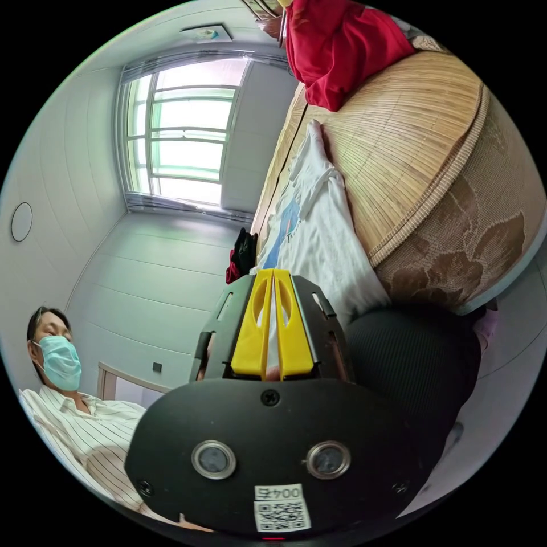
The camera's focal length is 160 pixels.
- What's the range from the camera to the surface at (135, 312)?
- about 72.4in
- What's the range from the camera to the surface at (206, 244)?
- about 114.3in
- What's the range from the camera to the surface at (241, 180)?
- about 100.9in
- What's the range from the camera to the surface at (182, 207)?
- about 112.7in
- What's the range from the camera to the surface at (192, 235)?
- about 114.6in
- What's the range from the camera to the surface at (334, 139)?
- about 10.4in
